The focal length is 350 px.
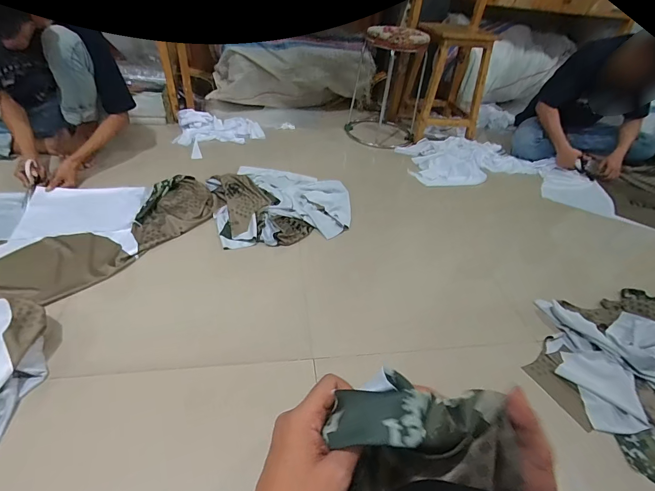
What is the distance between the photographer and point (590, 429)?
749 mm

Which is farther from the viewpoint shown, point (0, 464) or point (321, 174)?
point (321, 174)

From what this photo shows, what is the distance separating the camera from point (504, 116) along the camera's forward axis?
5.748 feet

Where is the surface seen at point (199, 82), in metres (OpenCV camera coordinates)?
(-0.626, -0.793, 1.689)

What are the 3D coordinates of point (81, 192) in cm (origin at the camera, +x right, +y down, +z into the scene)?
(-82.6, -17.9, 116.6)

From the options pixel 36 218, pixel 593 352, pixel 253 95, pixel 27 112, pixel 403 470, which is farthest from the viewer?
pixel 253 95

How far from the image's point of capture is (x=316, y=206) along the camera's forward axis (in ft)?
4.006

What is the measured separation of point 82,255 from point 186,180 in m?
0.398

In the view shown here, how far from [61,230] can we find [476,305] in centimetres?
131.1

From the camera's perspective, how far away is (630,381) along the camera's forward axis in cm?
80.1

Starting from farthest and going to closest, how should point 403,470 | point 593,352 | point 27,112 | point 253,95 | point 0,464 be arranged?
point 253,95
point 27,112
point 593,352
point 0,464
point 403,470

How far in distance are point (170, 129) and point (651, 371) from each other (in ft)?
6.169

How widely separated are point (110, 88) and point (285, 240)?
825 mm

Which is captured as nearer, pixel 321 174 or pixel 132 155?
pixel 132 155

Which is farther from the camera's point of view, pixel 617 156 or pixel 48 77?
pixel 617 156

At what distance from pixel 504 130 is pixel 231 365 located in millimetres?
1649

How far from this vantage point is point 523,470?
304mm

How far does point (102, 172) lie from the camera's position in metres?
1.261

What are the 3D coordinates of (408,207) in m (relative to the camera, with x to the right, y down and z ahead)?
(0.362, -0.172, 1.542)

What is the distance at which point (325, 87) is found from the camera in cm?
167.0

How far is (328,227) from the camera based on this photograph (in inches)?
45.23

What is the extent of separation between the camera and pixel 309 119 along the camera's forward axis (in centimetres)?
175.1

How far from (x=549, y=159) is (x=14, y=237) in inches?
74.00
